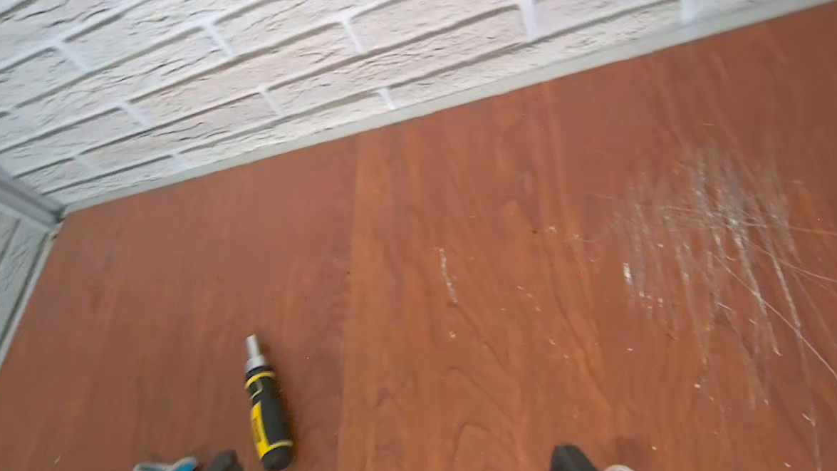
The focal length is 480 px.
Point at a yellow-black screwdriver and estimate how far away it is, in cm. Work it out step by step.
Location: (268, 412)
Edge pixels: (250, 335), (281, 470)
Size in pixels = sqrt((281 - 250)^2 + (470 - 335)^2) = 139 px
True size: about 11.9 cm
Distance = focal length * true size / size in pixels = 480 * 11.9 / 139 = 41.1 cm
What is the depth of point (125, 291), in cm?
59.9
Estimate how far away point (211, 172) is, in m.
0.641
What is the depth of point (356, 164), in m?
0.538
